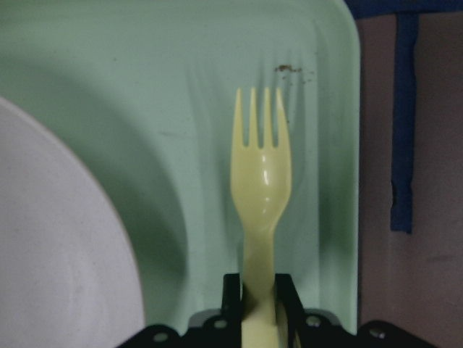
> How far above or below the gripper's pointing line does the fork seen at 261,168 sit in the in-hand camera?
up: 0.062 m
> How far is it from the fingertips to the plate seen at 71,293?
0.092 m
